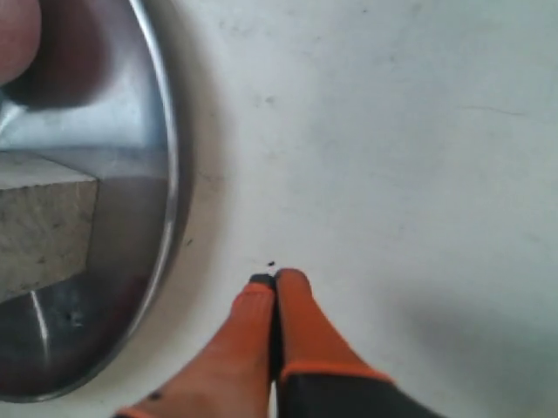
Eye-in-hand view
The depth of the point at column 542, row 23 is one hundred thirty-one millimetres.
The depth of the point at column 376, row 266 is one hundred fifty-seven millimetres.
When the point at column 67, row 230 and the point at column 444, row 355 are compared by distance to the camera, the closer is the point at column 444, row 355.
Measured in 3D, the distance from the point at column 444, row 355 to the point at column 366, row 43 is one hundred twelve millimetres.
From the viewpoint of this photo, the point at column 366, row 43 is one hundred fifty-one millimetres away.
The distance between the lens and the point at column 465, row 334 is one hundred forty-eight millimetres.
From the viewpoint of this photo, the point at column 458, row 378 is one hundred fifty millimetres away.
